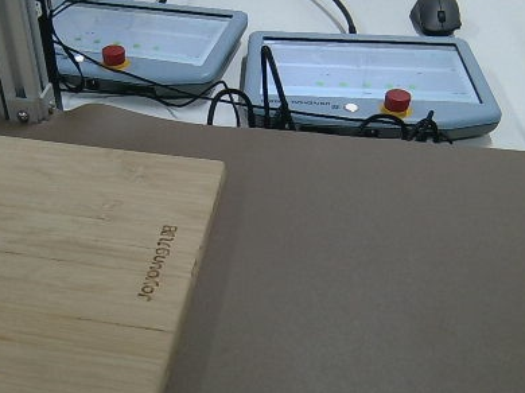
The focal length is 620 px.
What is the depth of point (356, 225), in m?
0.451
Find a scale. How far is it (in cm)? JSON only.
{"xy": [338, 77], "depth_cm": 77.5}
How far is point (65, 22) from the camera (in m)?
0.884
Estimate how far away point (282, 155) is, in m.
0.512
